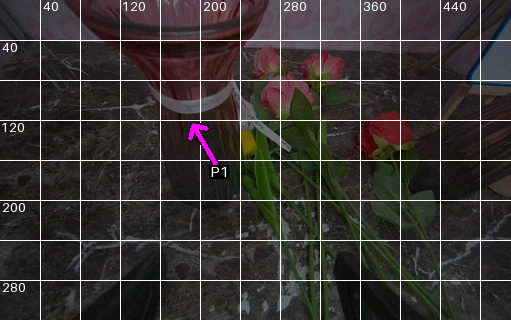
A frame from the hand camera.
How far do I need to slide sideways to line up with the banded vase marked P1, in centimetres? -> 4.2 centimetres to the left
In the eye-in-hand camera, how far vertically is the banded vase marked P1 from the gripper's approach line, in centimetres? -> 4.9 centimetres up
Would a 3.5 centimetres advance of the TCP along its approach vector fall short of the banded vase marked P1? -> yes
